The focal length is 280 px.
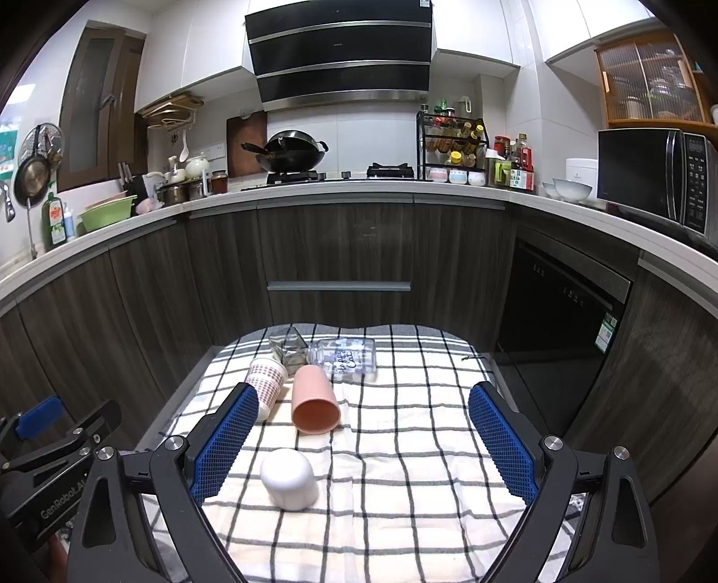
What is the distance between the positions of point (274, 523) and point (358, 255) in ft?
2.979

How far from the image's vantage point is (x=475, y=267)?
1.008 metres

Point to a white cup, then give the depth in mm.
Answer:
(289,477), 256 mm

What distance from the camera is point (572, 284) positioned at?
1.867 ft

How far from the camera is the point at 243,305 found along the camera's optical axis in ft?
3.780

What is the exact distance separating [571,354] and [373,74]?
145.0cm

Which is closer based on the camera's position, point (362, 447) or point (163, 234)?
point (362, 447)

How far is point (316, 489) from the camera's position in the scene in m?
0.287

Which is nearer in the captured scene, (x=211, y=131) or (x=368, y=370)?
(x=368, y=370)

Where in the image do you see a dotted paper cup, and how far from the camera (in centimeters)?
(265, 381), 41.6 centimeters

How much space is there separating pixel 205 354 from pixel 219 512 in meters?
1.141

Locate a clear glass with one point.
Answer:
[289,350]

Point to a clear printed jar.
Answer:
(346, 359)

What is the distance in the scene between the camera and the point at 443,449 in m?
0.353

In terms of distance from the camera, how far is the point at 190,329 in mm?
1091

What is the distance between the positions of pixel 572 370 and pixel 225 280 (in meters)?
1.308

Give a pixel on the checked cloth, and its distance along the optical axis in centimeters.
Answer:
(404, 449), 36.1 centimeters

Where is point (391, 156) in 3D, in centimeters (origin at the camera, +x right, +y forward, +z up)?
(15.5, 133.1, 82.8)

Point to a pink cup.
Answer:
(313, 404)

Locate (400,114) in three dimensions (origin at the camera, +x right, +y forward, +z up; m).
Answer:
(0.202, 1.209, 1.046)

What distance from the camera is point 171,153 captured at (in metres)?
1.221

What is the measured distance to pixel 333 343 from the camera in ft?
1.633

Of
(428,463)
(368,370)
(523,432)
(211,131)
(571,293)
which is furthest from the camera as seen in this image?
(211,131)
